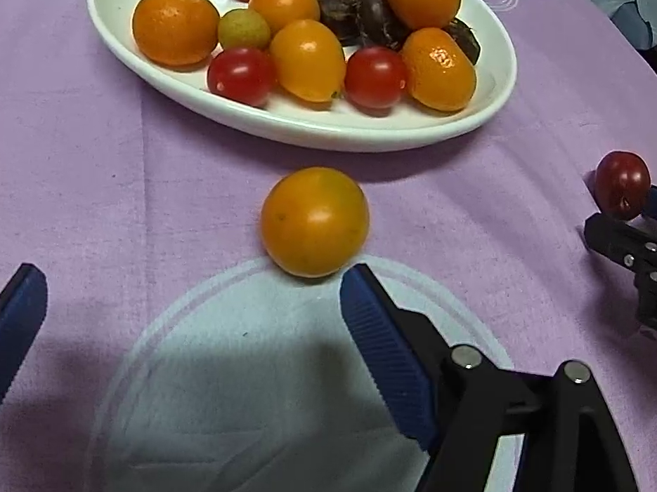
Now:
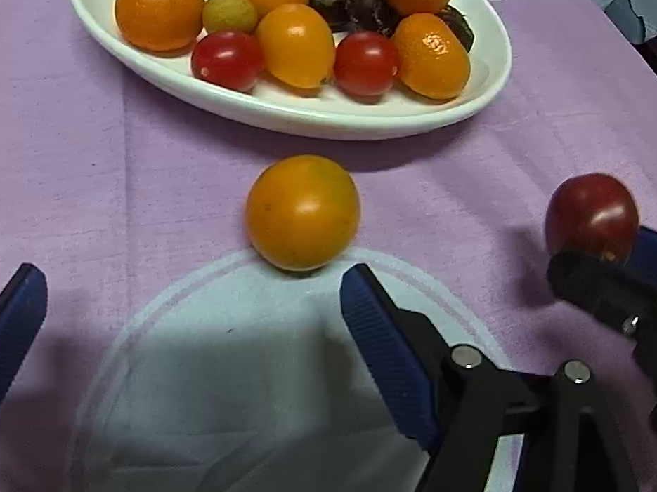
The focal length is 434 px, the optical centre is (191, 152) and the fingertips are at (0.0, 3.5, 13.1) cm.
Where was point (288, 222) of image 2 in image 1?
[301, 231]
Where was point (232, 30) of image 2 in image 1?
[246, 46]
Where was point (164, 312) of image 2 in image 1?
[181, 317]
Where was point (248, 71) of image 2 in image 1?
[262, 85]
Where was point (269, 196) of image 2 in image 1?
[282, 207]
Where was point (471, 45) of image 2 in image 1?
[477, 57]
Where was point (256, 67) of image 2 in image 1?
[269, 82]
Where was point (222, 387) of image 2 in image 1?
[236, 388]
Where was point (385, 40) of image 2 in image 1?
[393, 54]
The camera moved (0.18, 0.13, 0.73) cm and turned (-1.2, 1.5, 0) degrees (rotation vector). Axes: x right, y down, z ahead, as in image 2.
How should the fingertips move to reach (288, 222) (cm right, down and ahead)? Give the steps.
Same point in image 1: (301, 231)
Lens distortion: small
Corrected for the turn = (301, 231) rotated by (1.2, -1.5, 0) degrees = (289, 221)
Disparity in x = 289 - 288 = 1 px, too small to triangulate
Depth ≈ 12.5 cm
Right of the camera = (x - centre x) · depth / focal length = (288 - 191) · 12.5 / 434 = 2.8 cm
Down from the camera = (y - centre y) · depth / focal length = (222 - 152) · 12.5 / 434 = 2.0 cm
From the fingertips = (right, down, depth) - fingertips = (2.8, 2.0, 12.5) - (0.0, 3.5, 13.1) = (2.8, -1.5, -0.6) cm
Is that point where the fingertips would close? maybe
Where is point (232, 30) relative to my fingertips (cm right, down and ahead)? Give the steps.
Same point in image 1: (246, 46)
Lens distortion: small
Corrected for the turn = (246, 46) rotated by (1.2, -1.5, 0) degrees = (235, 37)
Disparity in y = 37 - 30 = 7 px, too small to triangulate
Depth ≈ 17.6 cm
Right of the camera ≈ 1.7 cm
Down from the camera ≈ -5.1 cm
From the fingertips = (right, down, depth) - fingertips = (1.7, -5.1, 17.6) - (0.0, 3.5, 13.1) = (1.7, -8.6, 4.5) cm
Is that point where the fingertips would close? no
